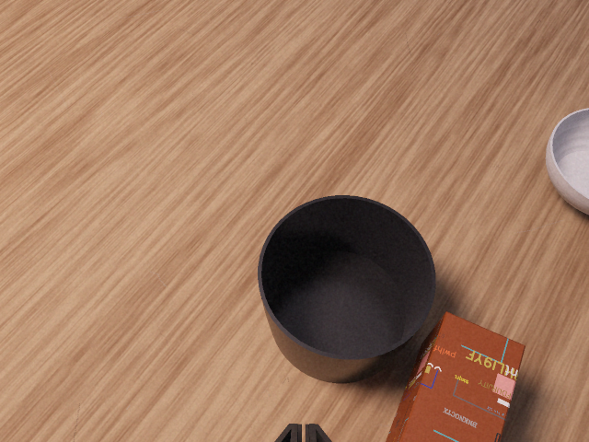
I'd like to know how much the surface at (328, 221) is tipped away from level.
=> 88 deg.
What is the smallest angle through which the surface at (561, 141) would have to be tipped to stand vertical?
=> 34 deg.
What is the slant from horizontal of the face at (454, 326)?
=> 0 deg.
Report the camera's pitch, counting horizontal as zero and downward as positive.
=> 61 deg.
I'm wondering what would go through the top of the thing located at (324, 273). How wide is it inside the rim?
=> 8.4 cm.
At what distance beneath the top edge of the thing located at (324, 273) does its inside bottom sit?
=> 6.1 cm.
